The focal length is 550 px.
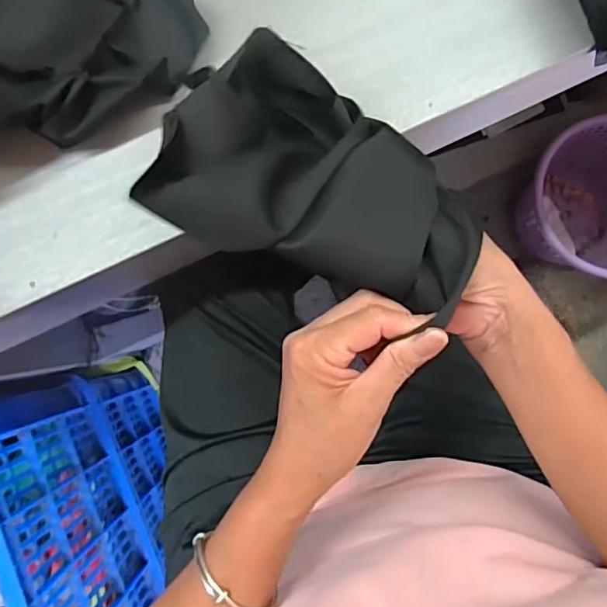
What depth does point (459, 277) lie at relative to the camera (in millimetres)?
317

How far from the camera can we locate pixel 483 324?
34.5 cm

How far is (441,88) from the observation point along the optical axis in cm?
42.6

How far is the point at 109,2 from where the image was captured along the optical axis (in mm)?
403

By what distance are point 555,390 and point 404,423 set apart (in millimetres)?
181

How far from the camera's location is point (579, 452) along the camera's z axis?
1.155 feet

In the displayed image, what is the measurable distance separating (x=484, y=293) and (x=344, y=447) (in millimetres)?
123

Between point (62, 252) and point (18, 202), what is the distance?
54 millimetres

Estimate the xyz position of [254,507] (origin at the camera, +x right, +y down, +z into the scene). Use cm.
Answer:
(-2.5, 11.2, 33.2)

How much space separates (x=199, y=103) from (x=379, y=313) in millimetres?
151

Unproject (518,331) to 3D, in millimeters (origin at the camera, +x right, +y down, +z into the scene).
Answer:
(136, 15, 341)

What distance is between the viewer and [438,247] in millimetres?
322

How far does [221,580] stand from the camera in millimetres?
342

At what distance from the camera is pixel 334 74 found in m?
0.430

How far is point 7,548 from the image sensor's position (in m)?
0.570

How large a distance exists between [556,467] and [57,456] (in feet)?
1.992

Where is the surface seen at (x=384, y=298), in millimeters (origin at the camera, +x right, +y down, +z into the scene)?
(50, -6, 324)

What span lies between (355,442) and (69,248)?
265mm
